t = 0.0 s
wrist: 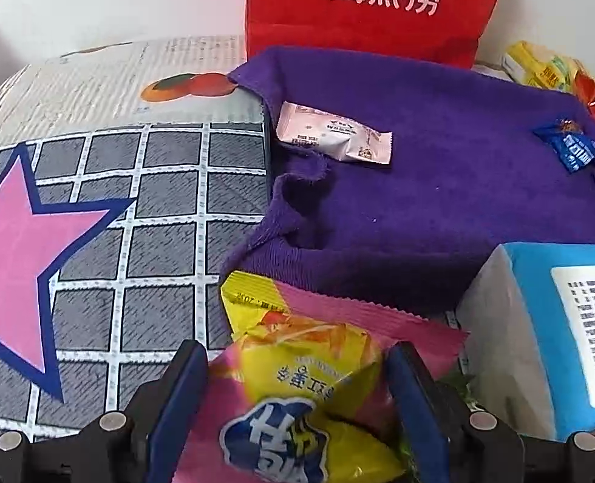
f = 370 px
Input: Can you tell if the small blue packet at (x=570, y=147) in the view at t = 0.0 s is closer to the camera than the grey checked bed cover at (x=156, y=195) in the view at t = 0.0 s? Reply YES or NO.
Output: NO
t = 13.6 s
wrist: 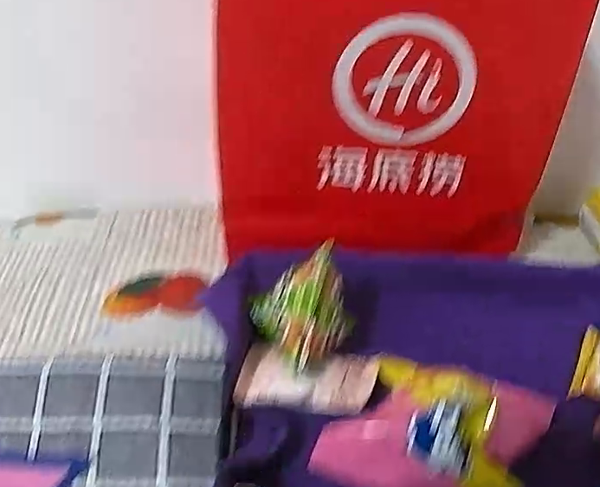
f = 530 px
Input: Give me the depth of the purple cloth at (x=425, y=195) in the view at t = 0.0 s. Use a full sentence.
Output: The camera is separated from the purple cloth at (x=425, y=195) in the view at t = 0.0 s by 228 millimetres.
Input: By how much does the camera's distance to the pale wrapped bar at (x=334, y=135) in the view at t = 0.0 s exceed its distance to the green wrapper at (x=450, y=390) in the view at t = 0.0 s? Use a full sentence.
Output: The distance from the camera to the pale wrapped bar at (x=334, y=135) in the view at t = 0.0 s exceeds that to the green wrapper at (x=450, y=390) in the view at t = 0.0 s by 138 millimetres.
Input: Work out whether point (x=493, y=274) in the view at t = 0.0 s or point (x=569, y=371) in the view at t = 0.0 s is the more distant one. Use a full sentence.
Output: When point (x=493, y=274) in the view at t = 0.0 s and point (x=569, y=371) in the view at t = 0.0 s are compared by camera distance, the farther is point (x=493, y=274) in the view at t = 0.0 s.
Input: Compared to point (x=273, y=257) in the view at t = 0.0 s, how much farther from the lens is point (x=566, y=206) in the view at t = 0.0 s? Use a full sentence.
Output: Relative to point (x=273, y=257) in the view at t = 0.0 s, point (x=566, y=206) in the view at t = 0.0 s is further back by 94 millimetres.
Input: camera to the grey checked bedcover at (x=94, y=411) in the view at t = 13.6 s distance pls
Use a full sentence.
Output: The camera sees the grey checked bedcover at (x=94, y=411) in the view at t = 13.6 s at a depth of 289 millimetres.
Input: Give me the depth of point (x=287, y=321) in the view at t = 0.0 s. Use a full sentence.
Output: Point (x=287, y=321) in the view at t = 0.0 s appears at a camera distance of 121 millimetres.
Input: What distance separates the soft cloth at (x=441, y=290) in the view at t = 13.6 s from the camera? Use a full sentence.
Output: The depth of the soft cloth at (x=441, y=290) in the view at t = 13.6 s is 354 millimetres.
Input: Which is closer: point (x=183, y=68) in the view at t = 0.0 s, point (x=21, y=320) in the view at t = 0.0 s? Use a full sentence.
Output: In the comparison between point (x=183, y=68) in the view at t = 0.0 s and point (x=21, y=320) in the view at t = 0.0 s, the closer to the camera is point (x=21, y=320) in the view at t = 0.0 s.
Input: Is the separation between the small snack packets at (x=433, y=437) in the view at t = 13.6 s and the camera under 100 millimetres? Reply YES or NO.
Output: NO
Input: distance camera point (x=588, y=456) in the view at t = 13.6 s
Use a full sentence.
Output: Looking through the camera, point (x=588, y=456) in the view at t = 13.6 s is about 253 millimetres away.
